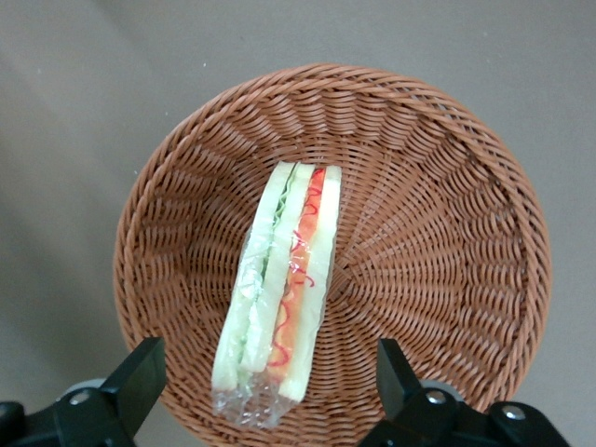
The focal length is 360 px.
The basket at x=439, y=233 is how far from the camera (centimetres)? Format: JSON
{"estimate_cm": 27.3}
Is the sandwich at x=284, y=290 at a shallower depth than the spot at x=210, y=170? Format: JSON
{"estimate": true}
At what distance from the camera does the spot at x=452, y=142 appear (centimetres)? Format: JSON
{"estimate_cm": 22.9}
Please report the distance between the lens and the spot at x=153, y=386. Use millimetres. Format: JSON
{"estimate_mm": 137}
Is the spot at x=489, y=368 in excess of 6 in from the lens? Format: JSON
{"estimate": true}
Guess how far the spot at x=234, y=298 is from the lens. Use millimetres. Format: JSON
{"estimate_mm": 196}
